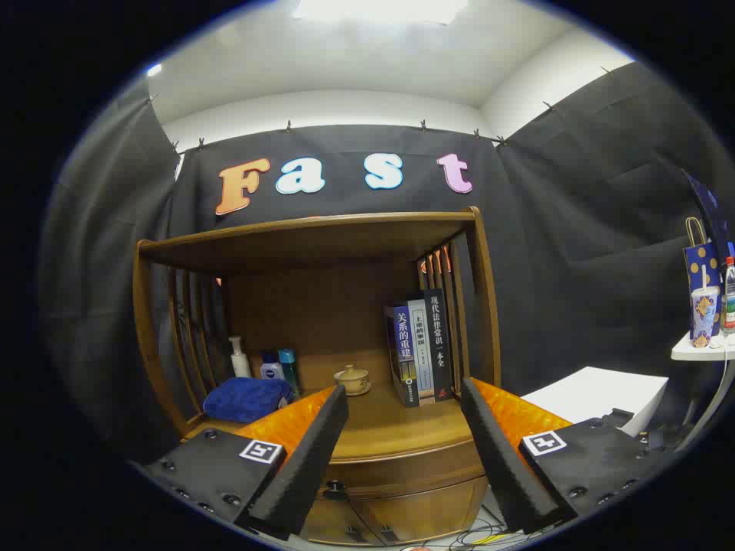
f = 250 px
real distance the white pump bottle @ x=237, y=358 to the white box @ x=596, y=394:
1072 mm
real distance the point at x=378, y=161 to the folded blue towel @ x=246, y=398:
1280 mm
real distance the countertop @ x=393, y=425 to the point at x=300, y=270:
524 mm
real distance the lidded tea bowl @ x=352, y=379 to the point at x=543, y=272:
1212 mm
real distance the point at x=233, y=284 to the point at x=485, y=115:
2362 mm
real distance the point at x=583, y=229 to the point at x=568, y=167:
436 mm
